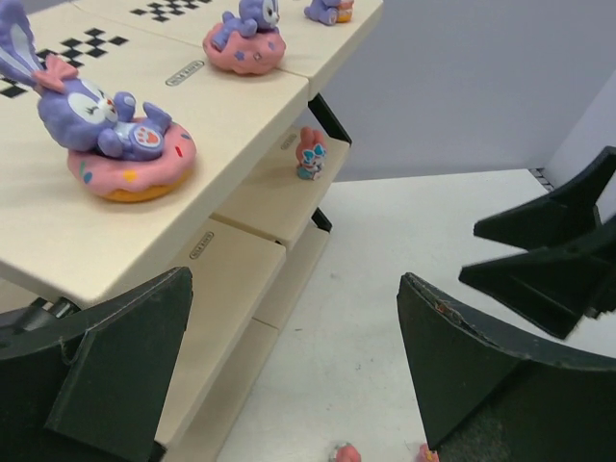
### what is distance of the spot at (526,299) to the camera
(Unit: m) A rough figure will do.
0.28 m.

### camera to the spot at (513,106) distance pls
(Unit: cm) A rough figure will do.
86 cm.

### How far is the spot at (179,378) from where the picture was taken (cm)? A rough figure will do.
33 cm.

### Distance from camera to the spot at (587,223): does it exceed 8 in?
Yep.

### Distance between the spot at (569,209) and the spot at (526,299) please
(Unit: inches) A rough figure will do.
4 in.

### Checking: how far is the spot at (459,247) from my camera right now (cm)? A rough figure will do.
79 cm.

